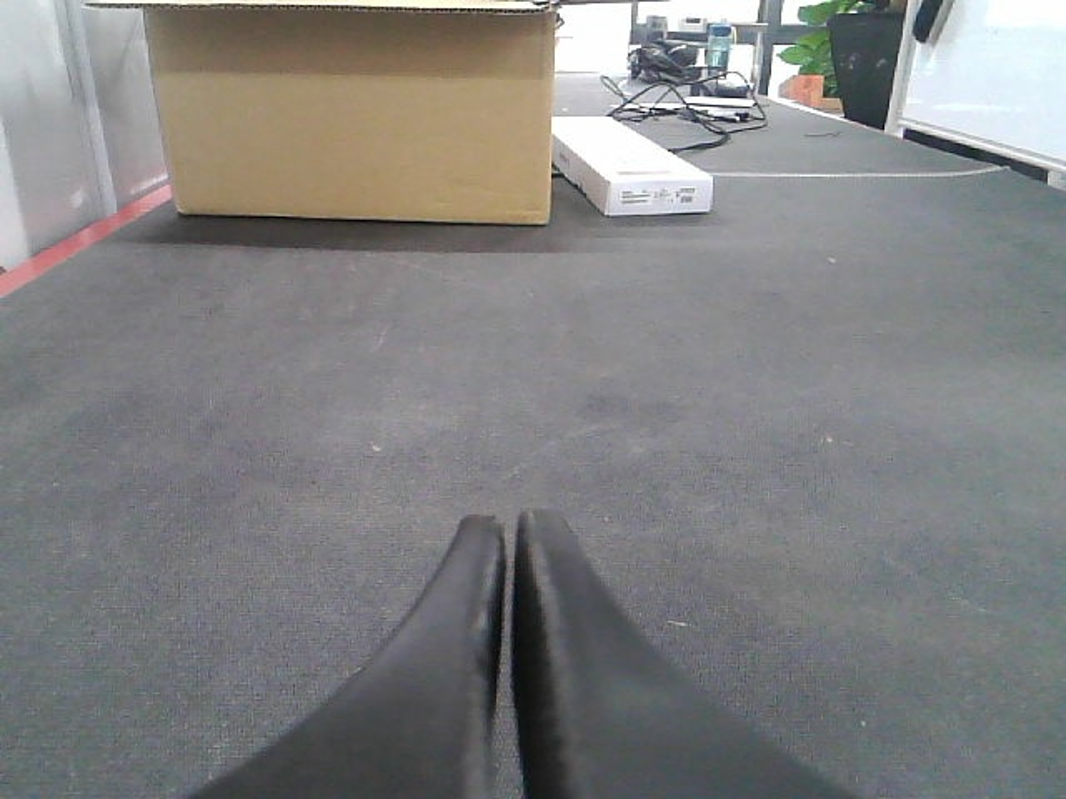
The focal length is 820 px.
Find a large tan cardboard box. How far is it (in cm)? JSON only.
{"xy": [352, 114], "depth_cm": 82.6}
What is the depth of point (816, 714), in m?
0.30
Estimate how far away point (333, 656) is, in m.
0.32
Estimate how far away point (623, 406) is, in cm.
50.8
